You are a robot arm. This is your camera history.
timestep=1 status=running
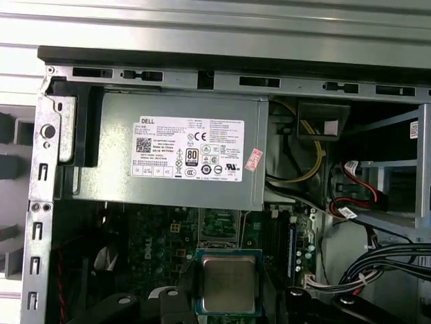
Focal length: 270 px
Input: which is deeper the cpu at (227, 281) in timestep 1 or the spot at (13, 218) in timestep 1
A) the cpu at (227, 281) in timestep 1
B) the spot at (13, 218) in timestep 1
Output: B
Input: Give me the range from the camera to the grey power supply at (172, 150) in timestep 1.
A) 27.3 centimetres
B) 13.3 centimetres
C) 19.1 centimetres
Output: C
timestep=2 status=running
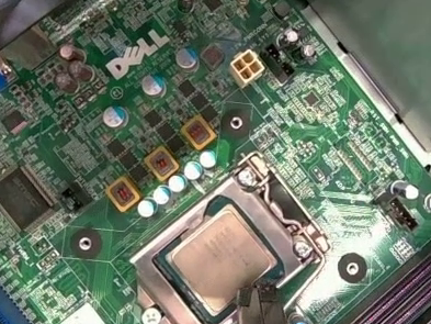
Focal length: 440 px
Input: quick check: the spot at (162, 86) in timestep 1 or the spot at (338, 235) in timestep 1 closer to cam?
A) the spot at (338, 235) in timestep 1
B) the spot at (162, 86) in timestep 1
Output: B
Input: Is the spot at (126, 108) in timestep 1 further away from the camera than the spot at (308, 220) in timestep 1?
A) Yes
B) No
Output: B
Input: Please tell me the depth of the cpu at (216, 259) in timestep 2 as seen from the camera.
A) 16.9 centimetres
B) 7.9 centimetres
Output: A
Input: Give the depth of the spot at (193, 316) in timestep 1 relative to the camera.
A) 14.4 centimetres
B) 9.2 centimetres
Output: B
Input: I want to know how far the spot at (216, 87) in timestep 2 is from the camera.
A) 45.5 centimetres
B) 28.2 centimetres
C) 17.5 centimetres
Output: C
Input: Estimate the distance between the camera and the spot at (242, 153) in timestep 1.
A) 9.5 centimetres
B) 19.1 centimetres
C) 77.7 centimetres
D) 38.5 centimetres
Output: B
